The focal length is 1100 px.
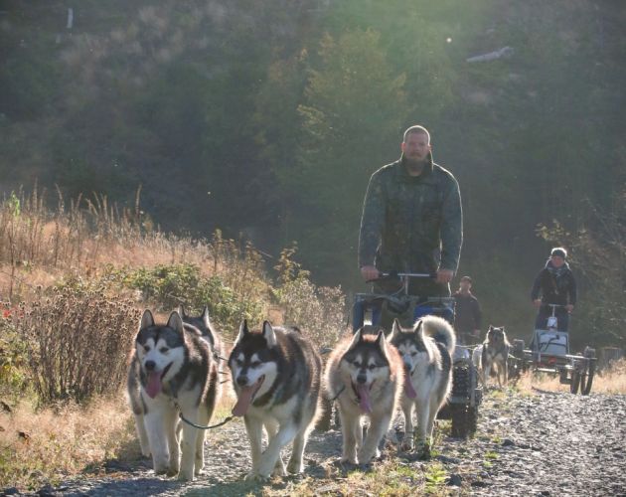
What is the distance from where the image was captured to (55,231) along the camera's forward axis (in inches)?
639

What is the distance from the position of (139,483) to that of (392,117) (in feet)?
114

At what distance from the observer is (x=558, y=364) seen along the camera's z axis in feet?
62.4

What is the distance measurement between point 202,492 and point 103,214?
36.3ft

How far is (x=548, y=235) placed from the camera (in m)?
41.3

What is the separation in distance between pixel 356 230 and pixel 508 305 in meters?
6.47

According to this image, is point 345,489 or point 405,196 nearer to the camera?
point 345,489

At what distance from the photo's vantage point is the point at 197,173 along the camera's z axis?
45.5 m

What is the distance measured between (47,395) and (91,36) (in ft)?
143

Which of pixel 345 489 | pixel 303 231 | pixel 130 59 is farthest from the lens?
pixel 130 59

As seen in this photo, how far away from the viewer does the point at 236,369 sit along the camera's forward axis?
26.0 ft

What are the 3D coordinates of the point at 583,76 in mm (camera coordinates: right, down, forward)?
(12520, -7972, 50656)

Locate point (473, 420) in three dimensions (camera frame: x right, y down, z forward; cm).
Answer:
(155, 166, 1058)

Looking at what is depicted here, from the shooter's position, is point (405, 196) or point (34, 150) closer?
point (405, 196)

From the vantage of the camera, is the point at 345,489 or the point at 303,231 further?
the point at 303,231

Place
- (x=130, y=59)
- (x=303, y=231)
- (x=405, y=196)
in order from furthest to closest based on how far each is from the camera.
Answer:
(x=130, y=59) → (x=303, y=231) → (x=405, y=196)

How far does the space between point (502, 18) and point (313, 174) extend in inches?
815

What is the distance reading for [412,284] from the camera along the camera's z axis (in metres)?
10.5

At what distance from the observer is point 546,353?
18.8 m

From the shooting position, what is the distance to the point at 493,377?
2189cm

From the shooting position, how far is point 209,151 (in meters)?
45.1

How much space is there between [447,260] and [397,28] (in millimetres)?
38923

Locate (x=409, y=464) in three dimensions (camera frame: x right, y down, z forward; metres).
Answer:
(0.78, 1.75, 8.88)
